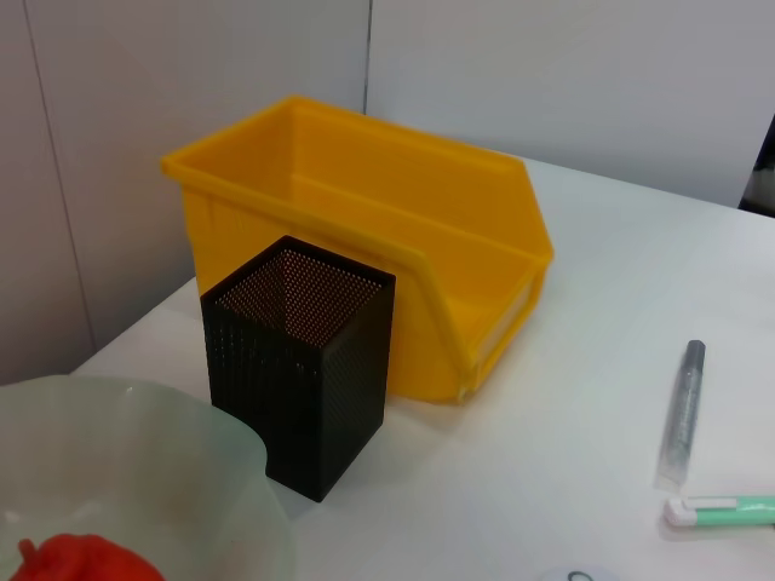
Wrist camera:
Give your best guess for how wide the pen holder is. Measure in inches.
Approximately 3.9 inches.
